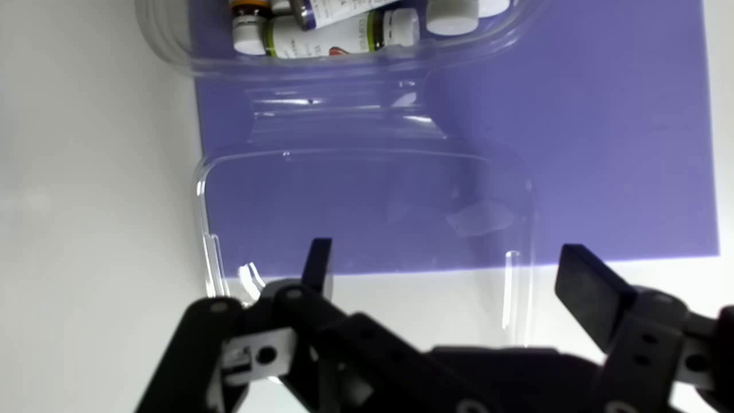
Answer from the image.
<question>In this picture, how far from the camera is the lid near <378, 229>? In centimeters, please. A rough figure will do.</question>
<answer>That's 24 centimeters.</answer>
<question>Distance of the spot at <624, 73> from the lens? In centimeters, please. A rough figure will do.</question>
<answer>Around 20 centimeters.</answer>
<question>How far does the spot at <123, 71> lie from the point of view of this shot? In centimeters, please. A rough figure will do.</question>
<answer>About 28 centimeters.</answer>
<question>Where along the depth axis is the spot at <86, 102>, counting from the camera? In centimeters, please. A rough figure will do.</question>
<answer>It's about 29 centimeters away.</answer>
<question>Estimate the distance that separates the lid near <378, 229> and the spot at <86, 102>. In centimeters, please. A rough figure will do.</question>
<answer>approx 23 centimeters</answer>
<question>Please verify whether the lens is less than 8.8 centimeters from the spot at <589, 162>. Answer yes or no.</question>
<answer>No.</answer>
